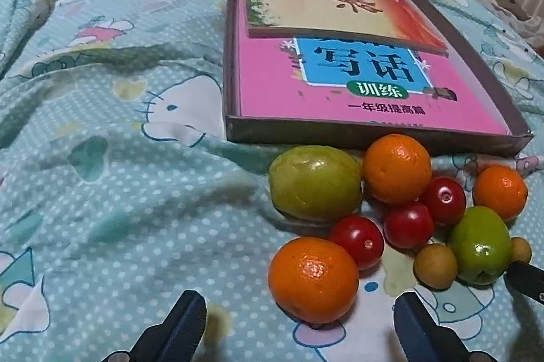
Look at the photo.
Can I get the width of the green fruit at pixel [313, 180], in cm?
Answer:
4.5 centimeters.
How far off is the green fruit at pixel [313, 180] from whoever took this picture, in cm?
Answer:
14.7 centimeters.
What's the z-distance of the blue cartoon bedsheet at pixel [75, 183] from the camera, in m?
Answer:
0.141 meters.
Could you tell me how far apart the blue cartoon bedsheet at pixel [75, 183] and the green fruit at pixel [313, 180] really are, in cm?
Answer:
13.2 centimeters.
